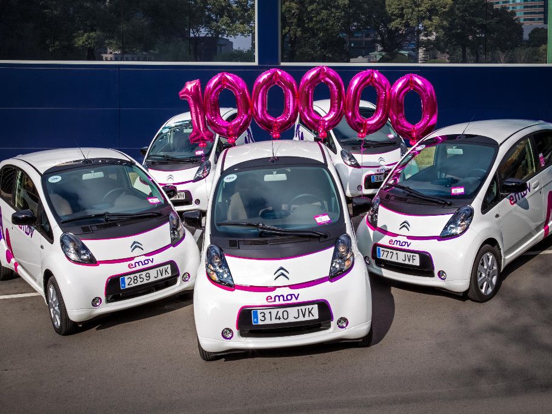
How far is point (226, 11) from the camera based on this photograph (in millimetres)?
16946

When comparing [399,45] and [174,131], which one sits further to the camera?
[399,45]

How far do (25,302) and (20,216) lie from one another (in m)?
1.32

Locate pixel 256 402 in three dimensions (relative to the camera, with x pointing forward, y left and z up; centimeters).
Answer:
(558, 15, -150)

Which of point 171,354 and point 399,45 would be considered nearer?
point 171,354

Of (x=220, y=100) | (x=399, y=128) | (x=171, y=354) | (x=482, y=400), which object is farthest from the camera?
(x=220, y=100)

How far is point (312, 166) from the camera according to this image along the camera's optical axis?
726 cm

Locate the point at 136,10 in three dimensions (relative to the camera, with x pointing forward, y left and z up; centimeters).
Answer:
(1680, 322, 454)

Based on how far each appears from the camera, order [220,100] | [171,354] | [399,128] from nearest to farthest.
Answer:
[171,354], [399,128], [220,100]

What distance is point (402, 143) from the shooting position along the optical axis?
12641 mm

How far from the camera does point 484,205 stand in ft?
25.3

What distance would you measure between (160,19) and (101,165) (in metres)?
9.36

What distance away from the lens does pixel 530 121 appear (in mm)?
9414

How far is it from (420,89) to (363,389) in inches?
253

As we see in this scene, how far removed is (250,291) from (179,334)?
1.40 m

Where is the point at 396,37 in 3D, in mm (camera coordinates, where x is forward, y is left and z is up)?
(17043, -2833, 3972)

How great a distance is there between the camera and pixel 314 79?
36.0 feet

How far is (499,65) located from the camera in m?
17.2

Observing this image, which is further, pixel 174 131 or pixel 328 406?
pixel 174 131

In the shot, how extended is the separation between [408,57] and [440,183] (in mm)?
9479

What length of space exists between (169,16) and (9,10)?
12.0ft

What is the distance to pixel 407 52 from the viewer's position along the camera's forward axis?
672 inches

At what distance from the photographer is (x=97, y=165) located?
8343 mm
